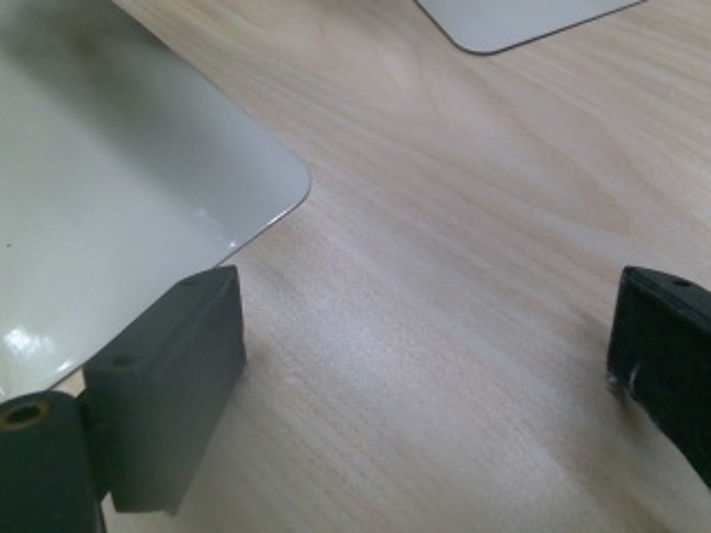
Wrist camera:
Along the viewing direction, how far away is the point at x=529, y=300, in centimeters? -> 10.8 cm
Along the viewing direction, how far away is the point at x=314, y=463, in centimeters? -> 9.4 cm
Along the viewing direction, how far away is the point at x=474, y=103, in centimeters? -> 13.9 cm
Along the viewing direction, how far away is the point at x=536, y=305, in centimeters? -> 10.7 cm
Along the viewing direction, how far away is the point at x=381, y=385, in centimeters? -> 10.1 cm
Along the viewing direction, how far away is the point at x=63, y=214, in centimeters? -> 12.6 cm
